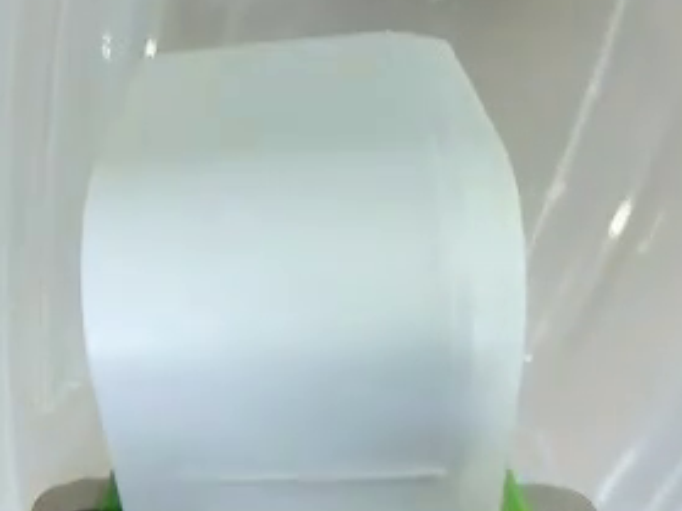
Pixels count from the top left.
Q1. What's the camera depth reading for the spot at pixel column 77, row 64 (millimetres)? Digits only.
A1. 221

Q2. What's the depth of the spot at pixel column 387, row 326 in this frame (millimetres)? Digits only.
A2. 86

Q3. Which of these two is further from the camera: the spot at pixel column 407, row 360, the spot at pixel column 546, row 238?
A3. spot at pixel column 546, row 238

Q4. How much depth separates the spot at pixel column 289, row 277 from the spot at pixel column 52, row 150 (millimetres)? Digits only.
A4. 137

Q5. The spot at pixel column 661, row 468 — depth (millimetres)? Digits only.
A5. 371

